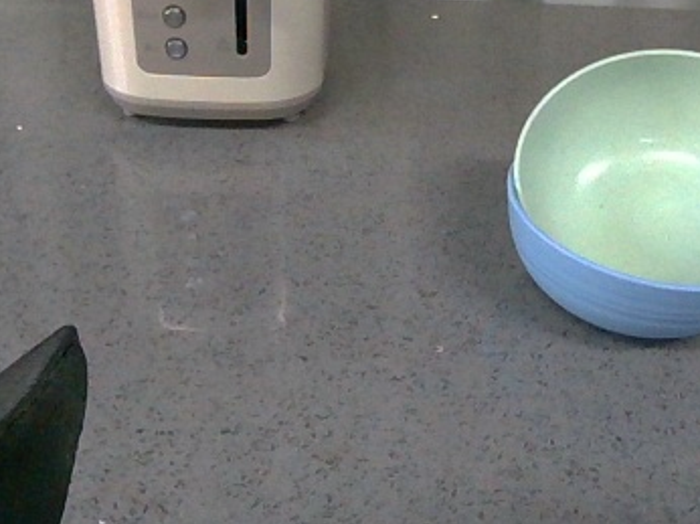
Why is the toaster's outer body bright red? The toaster's outer body isn't red; it is a cream or off-white colour.
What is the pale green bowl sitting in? A blue bowl
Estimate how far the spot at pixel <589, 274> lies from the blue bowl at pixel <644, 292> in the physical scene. 23 mm
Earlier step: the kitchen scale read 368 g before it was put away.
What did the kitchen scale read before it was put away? The kitchen scale read 368 g.
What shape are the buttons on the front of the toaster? Round
